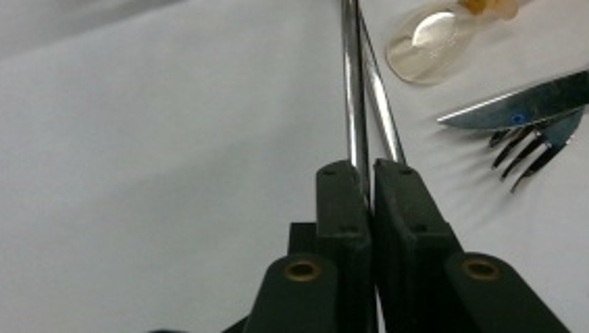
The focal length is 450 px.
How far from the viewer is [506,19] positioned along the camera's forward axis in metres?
0.184

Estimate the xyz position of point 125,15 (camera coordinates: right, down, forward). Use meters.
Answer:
(-0.068, -0.061, 0.187)

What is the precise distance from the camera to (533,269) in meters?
0.163

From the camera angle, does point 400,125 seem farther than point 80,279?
Yes

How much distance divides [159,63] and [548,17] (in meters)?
0.171

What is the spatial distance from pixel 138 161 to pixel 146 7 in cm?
6.6

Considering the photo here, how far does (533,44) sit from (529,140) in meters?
0.048

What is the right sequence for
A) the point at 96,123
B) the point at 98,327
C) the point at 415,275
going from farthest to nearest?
the point at 96,123 → the point at 98,327 → the point at 415,275

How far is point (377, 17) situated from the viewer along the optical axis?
193 millimetres

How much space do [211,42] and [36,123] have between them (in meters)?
0.071

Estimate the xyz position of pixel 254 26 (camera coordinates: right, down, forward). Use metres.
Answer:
(-0.016, -0.058, 0.189)

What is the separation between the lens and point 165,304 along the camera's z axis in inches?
6.07

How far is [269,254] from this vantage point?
6.33 inches

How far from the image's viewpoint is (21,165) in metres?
0.167

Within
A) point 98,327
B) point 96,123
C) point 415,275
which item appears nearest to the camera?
point 415,275

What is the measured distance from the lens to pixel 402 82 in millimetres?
184

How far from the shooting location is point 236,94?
0.179 metres

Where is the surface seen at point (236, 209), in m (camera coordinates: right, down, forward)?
(-0.021, 0.015, 0.165)

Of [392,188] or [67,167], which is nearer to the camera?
[392,188]

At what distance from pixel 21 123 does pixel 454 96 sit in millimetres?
167

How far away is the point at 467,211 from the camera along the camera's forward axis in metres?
0.169

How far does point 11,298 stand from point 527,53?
21.9 cm

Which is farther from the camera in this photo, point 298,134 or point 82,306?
point 298,134
